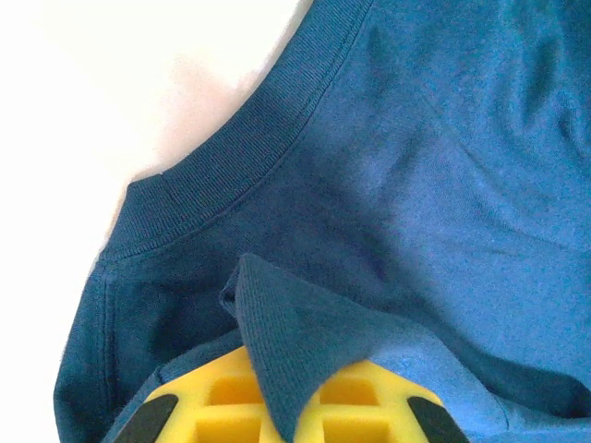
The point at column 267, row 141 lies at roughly 142 millimeters from the camera.
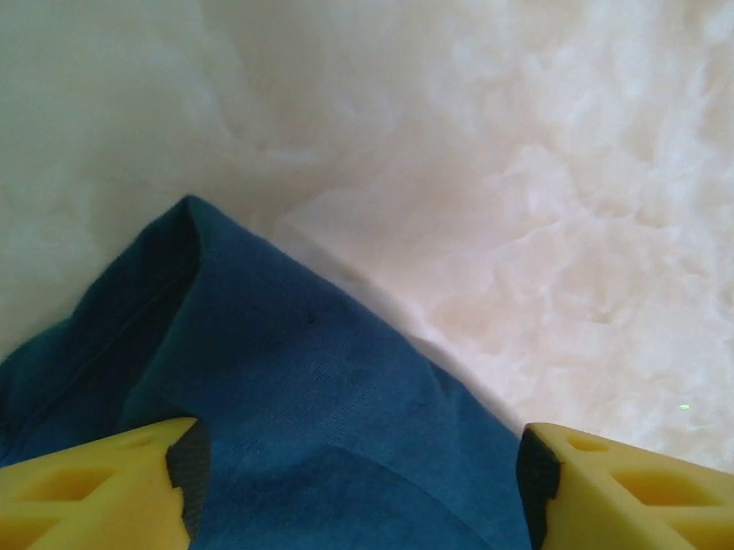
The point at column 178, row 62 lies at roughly 110 millimeters from the camera.
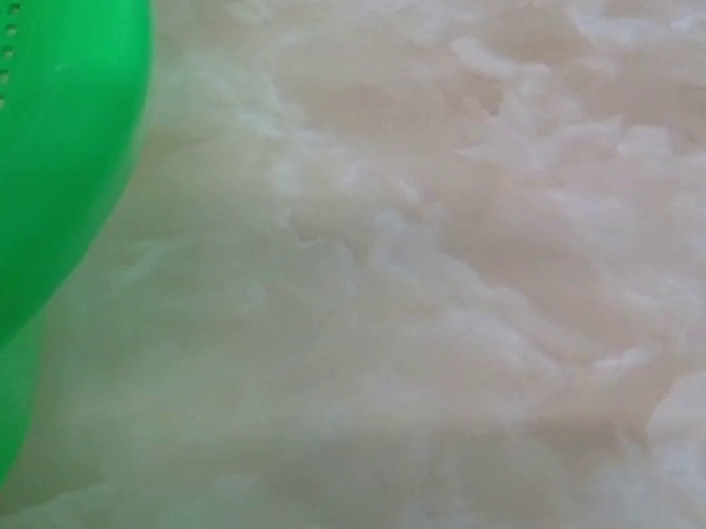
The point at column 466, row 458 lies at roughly 166 millimeters from the camera.
